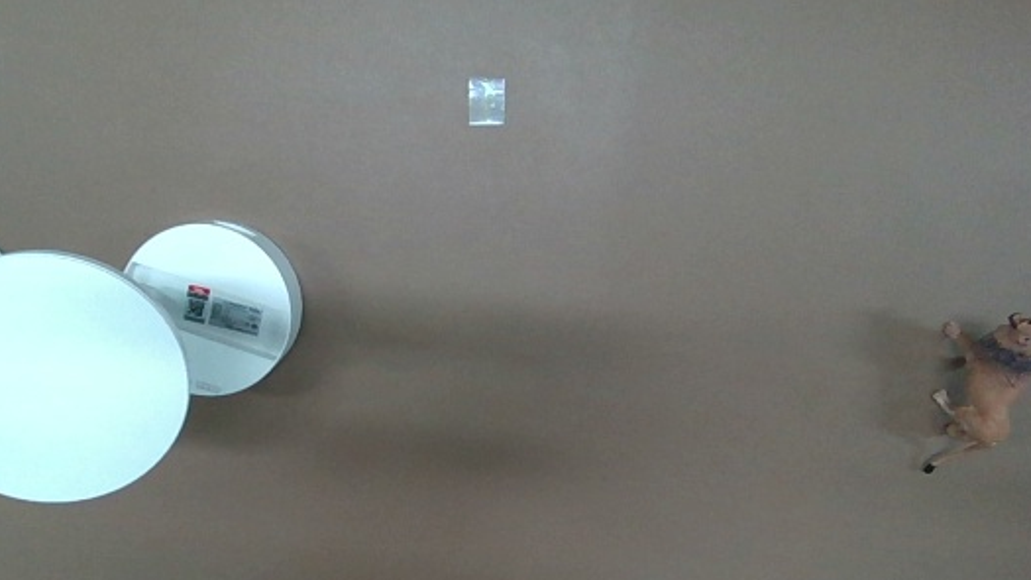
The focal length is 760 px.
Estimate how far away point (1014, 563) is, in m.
0.58
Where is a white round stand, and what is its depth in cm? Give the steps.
Position in the image: (226, 284)
Edges: (184, 224), (266, 374)
Size in pixels = √((266 − 184)² + (374 − 224)²) = 171 px
Real size ≈ 11.3 cm
Depth = focal length × real size / size in pixels = 760 × 11.3 / 171 = 50.2 cm
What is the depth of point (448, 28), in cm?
49.8
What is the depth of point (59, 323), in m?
0.33
